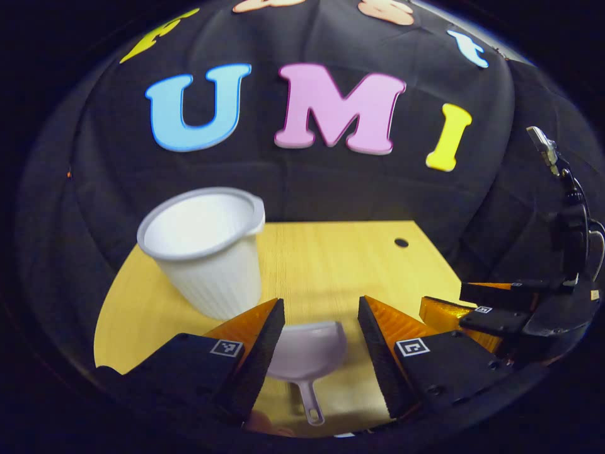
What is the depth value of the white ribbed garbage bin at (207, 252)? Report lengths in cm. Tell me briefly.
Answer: Looking through the camera, the white ribbed garbage bin at (207, 252) is about 18.8 centimetres away.
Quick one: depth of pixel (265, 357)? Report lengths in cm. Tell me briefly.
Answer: From the lens, pixel (265, 357) is about 8.8 centimetres away.
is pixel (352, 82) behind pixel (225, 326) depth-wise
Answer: Yes.
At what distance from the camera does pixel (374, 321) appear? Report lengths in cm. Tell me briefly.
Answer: Pixel (374, 321) sits 10.0 centimetres from the camera.
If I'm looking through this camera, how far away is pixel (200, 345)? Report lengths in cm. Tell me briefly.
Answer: In camera coordinates, pixel (200, 345) has a depth of 6.6 centimetres.
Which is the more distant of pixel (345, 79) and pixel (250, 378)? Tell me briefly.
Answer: Of the two, pixel (345, 79) and pixel (250, 378), the farther is pixel (345, 79).
